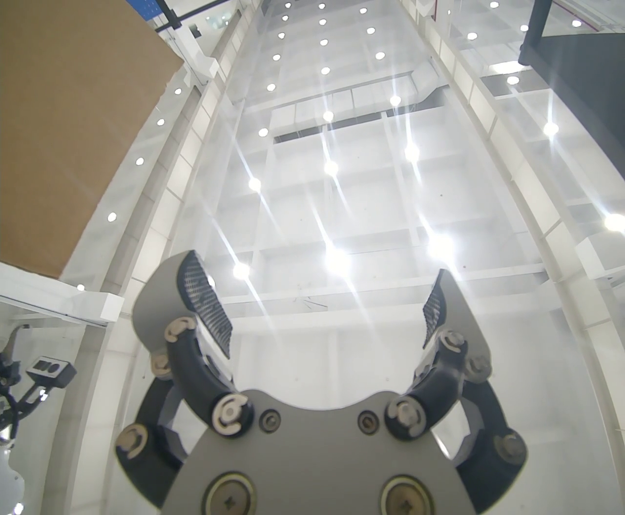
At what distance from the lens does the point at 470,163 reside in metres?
6.492

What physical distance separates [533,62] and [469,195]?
7.227 meters

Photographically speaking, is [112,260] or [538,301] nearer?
[538,301]

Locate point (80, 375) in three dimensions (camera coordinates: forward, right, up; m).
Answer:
(5.332, -5.923, -2.924)

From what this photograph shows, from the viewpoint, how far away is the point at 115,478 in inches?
173.06

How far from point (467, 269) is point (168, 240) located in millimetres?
8972

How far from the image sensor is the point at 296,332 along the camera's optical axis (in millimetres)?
6094

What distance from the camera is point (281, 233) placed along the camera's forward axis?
732.4 centimetres

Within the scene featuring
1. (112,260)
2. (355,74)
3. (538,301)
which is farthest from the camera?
(355,74)

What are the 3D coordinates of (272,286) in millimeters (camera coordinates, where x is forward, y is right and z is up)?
(6890, -1341, -839)

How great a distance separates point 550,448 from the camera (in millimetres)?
3559

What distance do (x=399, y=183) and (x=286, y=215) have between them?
3.562 metres

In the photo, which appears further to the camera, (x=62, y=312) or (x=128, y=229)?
(x=128, y=229)

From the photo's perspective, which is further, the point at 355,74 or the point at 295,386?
the point at 355,74

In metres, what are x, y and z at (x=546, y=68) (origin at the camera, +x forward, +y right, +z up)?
(0.313, 0.356, 0.297)

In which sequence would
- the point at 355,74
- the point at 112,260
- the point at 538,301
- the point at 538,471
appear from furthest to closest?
the point at 355,74
the point at 112,260
the point at 538,301
the point at 538,471

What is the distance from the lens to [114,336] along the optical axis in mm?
5650

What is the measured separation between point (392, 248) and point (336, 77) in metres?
6.985

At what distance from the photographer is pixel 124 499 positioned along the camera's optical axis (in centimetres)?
417.0

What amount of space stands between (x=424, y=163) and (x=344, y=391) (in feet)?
21.511

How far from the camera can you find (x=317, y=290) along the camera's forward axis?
659.1 cm

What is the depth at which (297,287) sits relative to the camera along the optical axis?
22.154 ft

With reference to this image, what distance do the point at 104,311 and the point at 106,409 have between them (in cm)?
244.8
